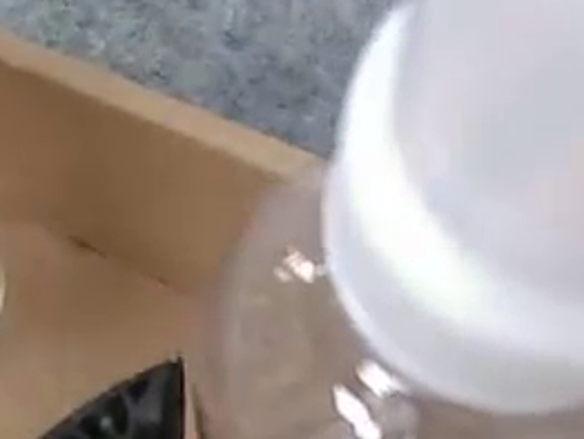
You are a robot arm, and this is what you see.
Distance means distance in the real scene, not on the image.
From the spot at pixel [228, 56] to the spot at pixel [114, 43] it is 3.3 centimeters.
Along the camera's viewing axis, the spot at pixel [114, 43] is 28.7 centimeters out.
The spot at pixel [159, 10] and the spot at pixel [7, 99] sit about 10.4 centimeters from each other.
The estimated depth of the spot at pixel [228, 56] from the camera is 28.5 centimeters.
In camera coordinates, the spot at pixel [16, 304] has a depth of 23.2 centimeters.
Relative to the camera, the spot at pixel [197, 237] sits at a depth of 20.8 centimeters.
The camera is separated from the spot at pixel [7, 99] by 19.8 centimeters.
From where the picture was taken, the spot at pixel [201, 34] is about 28.9 centimeters away.
